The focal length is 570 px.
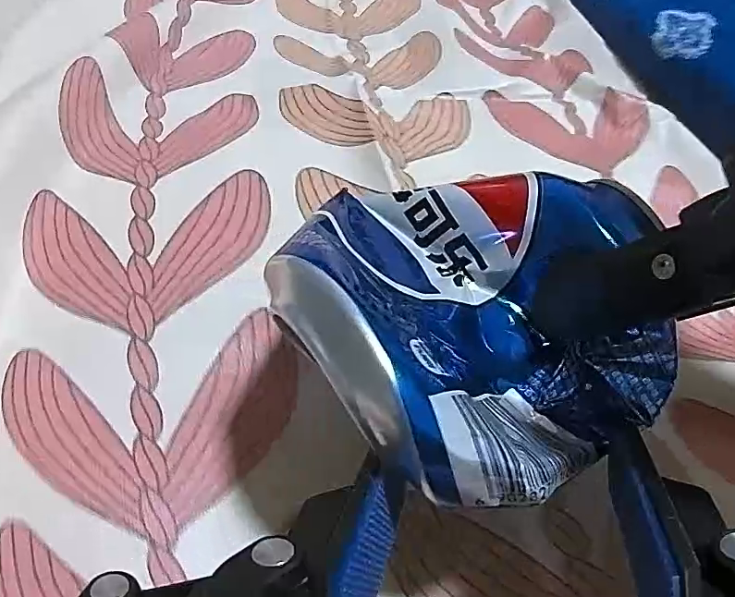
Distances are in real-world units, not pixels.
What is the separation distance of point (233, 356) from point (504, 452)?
0.109 m

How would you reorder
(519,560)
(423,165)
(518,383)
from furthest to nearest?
(423,165), (519,560), (518,383)

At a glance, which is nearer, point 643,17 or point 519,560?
point 519,560

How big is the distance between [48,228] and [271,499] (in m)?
0.139

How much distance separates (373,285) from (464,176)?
0.159m

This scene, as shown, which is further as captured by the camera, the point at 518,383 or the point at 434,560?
the point at 434,560

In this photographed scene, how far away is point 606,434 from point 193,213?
17.2cm

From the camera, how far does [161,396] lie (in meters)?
0.172

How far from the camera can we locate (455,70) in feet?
1.027

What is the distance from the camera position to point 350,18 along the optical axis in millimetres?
336

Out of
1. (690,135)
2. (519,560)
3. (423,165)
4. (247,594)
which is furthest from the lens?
(690,135)

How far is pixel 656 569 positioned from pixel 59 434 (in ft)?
0.540

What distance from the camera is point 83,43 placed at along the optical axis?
0.267 m

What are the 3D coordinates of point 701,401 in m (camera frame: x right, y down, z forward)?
(0.120, 0.038, 0.180)

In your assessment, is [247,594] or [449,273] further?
[449,273]

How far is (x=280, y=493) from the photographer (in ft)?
0.521

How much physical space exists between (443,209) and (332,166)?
0.133 metres

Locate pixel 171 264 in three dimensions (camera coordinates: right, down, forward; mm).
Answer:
(-73, -12, 202)

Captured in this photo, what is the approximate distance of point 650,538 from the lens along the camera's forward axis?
0.077 m

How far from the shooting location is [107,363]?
176 millimetres

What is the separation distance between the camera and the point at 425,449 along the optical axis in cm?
9.9

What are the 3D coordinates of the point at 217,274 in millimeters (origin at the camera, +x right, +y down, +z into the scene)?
(-55, -9, 202)

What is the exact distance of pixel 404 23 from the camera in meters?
0.342
